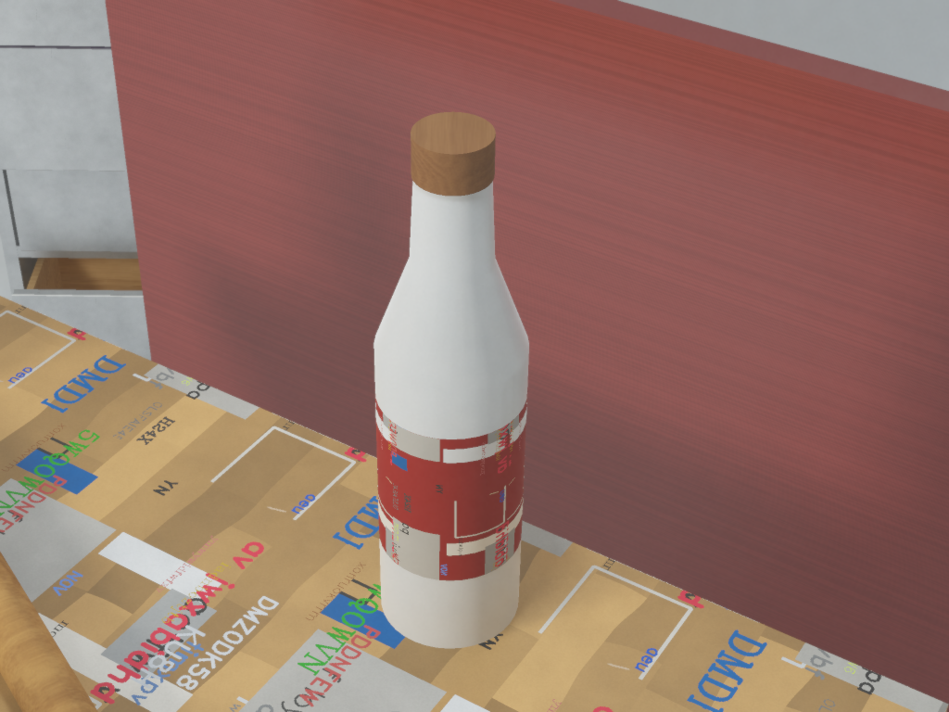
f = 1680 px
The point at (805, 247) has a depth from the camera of eighty-seven centimetres.
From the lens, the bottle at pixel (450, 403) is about sixty-three centimetres away.
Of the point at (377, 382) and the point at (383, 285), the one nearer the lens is the point at (377, 382).
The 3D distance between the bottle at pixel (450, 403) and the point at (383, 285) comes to forty-four centimetres.
